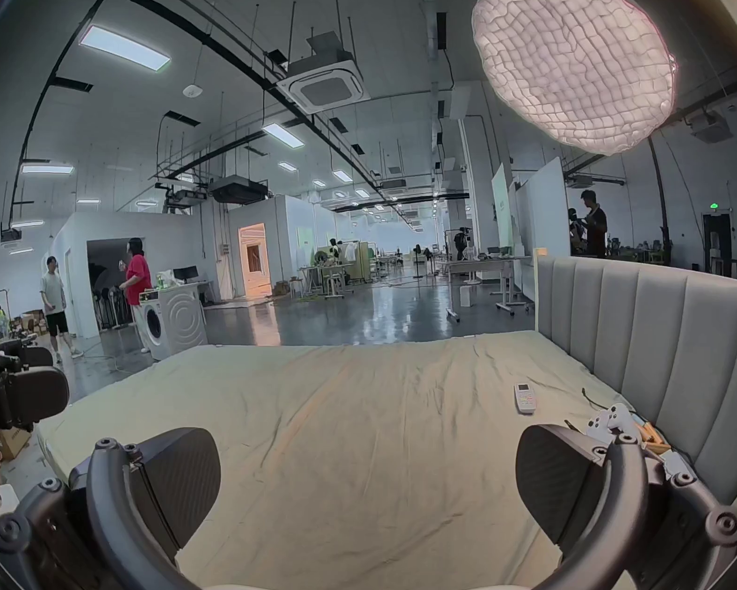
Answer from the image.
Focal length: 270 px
> What's the 3D distance the surface at 320,503 to the surface at 458,315, in metres? Tell me briefly.
Estimated: 3.4 meters.
> how much behind the surface at 465,474 is the surface at 596,226
Use metres. Answer in a sentence.
The surface at 596,226 is farther by 2.4 meters.
> what is distance of the surface at 209,385 to the camera
Use metres. Tell me briefly.
Close to 0.9 meters.
> How do the surface at 562,222 and the surface at 320,503 compare, which is closer to the camera? Answer in a sentence.
That's the surface at 320,503.
> More than 7 meters between the camera and the surface at 517,315? Answer yes or no.
no
> camera to the surface at 458,315 distance pls
Use metres. Tell me briefly.
3.5 meters.
> How far does the surface at 517,315 sit from the surface at 465,474, in metres? Answer in a sentence.
The distance is about 3.1 meters.
